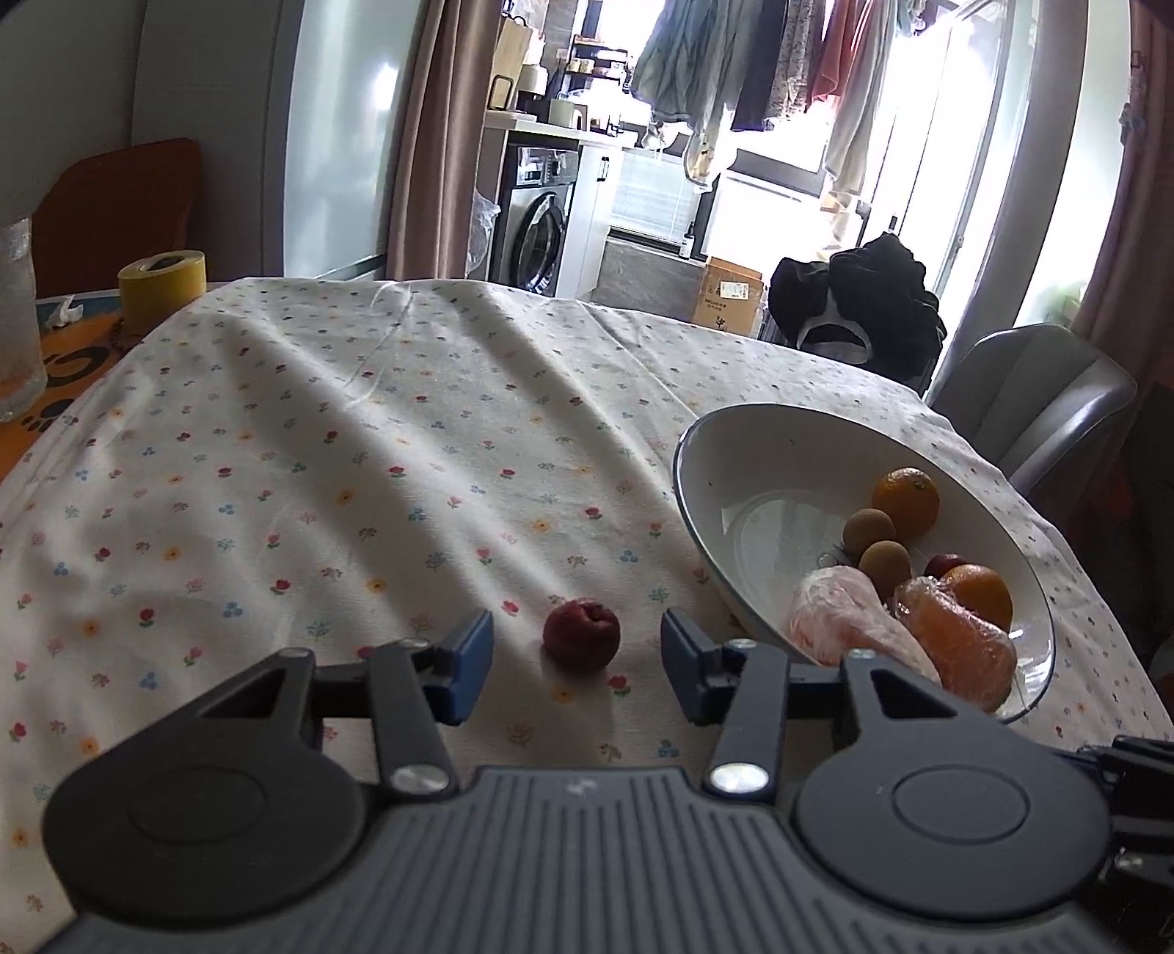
the white ceramic bowl near (734, 470) is the destination; in depth from the camera, the small dark-red round fruit near (582, 633) goes farther
Vertical direction of the small dark-red round fruit near (582, 633) from the white ceramic bowl near (734, 470) in the frame: down
